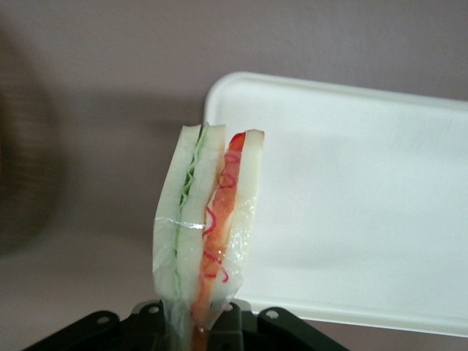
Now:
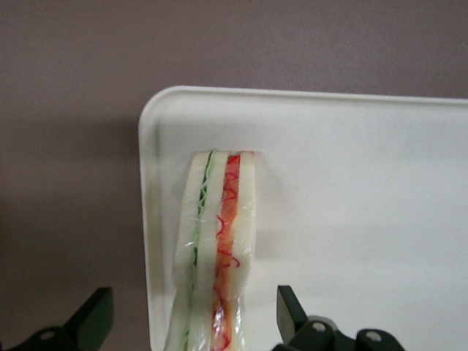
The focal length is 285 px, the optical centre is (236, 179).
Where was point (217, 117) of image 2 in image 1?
[269, 100]
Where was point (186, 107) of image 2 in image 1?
[244, 90]
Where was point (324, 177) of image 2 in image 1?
[349, 157]
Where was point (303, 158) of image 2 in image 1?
[334, 140]
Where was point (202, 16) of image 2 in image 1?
[267, 15]
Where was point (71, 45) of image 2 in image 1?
[154, 30]
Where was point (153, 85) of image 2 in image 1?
[219, 69]
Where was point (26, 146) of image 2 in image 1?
[105, 111]
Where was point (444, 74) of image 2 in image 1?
[457, 81]
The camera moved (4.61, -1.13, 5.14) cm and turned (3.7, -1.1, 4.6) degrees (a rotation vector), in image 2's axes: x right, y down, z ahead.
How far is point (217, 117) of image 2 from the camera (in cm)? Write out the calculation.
In image 1: (269, 100)
Lens distortion: small
Without the rotation = (269, 100) rotated by (-3.7, 1.1, -4.6) degrees = (268, 117)
Parallax in x = 268 − 217 = 51 px
Pixels from centre = 268 − 236 = 32 px
Depth = (focal length × move right − pixels from centre × move ahead) ÷ parallax = (285 × 4.61 − 32 × 5.14) ÷ 51 = (1313.85 − 164.48) ÷ 51 = 1149.37 ÷ 51 = 22.5 cm
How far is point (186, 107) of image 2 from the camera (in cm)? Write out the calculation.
In image 1: (244, 90)
Lens distortion: small
Without the rotation = (244, 90) rotated by (-3.7, 1.1, -4.6) degrees = (243, 109)
Parallax in x = 243 − 186 = 57 px
Pixels from centre = 243 − 236 = 7 px
Depth = (focal length × move right − pixels from centre × move ahead) ÷ parallax = (285 × 4.61 − 7 × 5.14) ÷ 57 = (1313.85 − 35.98) ÷ 57 = 1277.87 ÷ 57 = 22.4 cm
